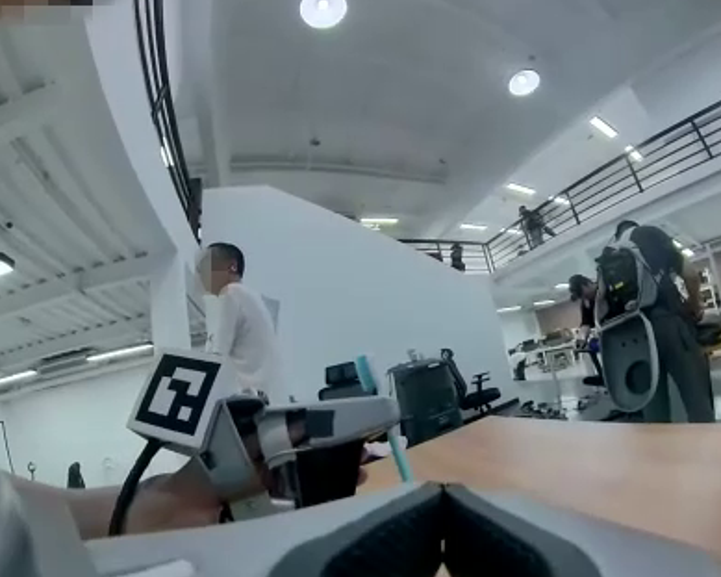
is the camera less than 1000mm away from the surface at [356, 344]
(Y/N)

N

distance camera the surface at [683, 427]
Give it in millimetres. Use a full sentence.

The distance from the camera to the surface at [683, 427] is 293mm.

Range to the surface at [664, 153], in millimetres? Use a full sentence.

From where the picture was taken, the surface at [664, 153] is about 2777mm away.

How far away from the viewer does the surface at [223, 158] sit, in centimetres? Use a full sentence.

From where the picture was taken, the surface at [223, 158] is about 541.1cm away.

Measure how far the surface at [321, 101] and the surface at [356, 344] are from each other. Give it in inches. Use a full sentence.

The surface at [321, 101] and the surface at [356, 344] sit about 191.0in from each other.

